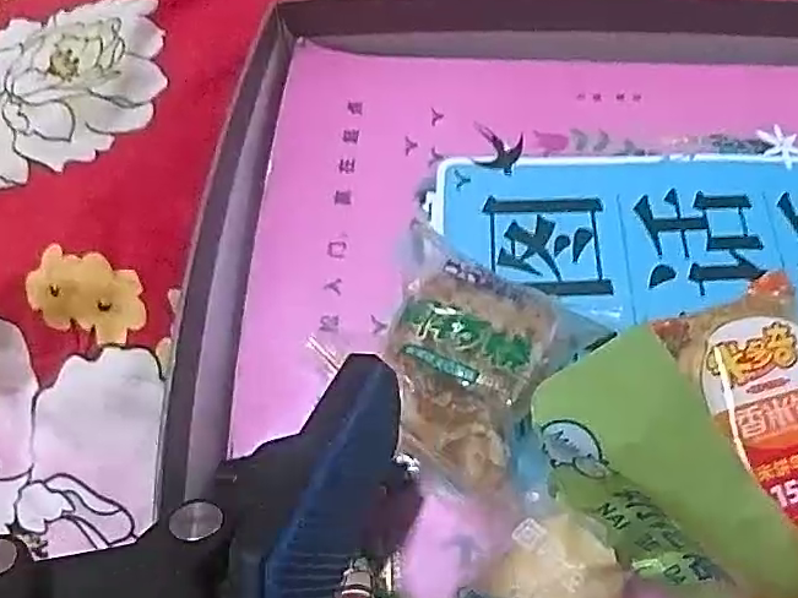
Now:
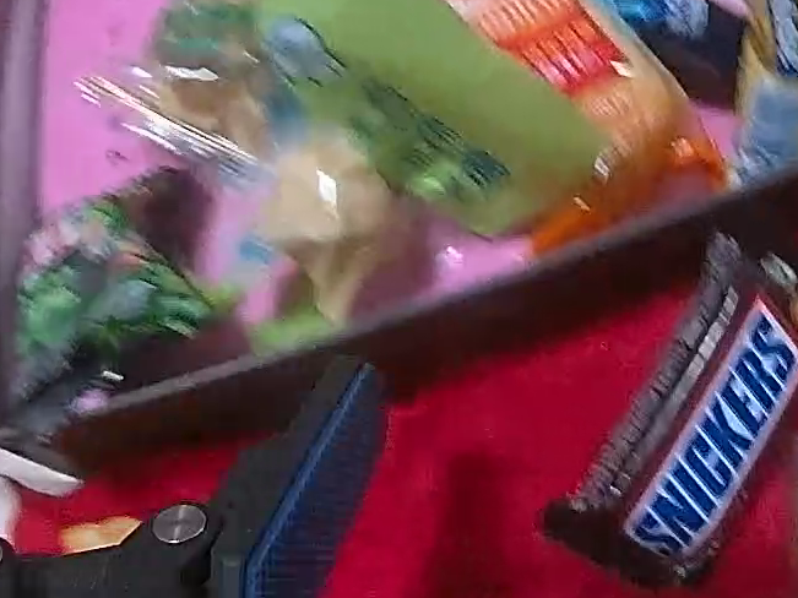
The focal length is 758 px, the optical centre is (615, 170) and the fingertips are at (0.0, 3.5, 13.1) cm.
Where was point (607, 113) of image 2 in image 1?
out of view
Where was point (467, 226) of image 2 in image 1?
out of view
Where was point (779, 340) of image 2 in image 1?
out of view
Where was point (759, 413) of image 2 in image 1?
out of view
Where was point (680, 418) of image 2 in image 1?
out of view
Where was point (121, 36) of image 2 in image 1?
[342, 257]
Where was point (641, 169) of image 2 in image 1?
out of view
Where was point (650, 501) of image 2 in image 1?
out of view
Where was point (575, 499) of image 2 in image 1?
out of view
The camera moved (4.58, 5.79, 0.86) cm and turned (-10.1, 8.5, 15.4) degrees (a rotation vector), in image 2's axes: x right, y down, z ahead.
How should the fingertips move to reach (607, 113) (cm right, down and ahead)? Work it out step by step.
Match in image 1: out of view, so can't triangulate
Estimated depth ≈ 16.6 cm
Right of the camera = (x − centre x) × depth ÷ focal length = (607 − 615) × 16.6 ÷ 758 = -0.2 cm
Down from the camera = (y − centre y) × depth ÷ focal length = (113 − 170) × 16.6 ÷ 758 = -1.2 cm
Offset = (right, down, depth) − fingertips = (-0.2, -1.2, 16.6) − (0.0, 3.5, 13.1) = (-0.2, -4.7, 3.5) cm
If I closed now, would that point be between the fingertips? no
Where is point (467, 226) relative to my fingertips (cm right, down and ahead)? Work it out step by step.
Match in image 1: out of view, so can't triangulate
Estimated depth ≈ 17.1 cm
Right of the camera = (x − centre x) × depth ÷ focal length = (467 − 615) × 17.1 ÷ 758 = -3.3 cm
Down from the camera = (y − centre y) × depth ÷ focal length = (226 − 170) × 17.1 ÷ 758 = 1.3 cm
Offset = (right, down, depth) − fingertips = (-3.3, 1.3, 17.1) − (0.0, 3.5, 13.1) = (-3.3, -2.2, 4.0) cm
If I closed now, would that point be between the fingertips? no
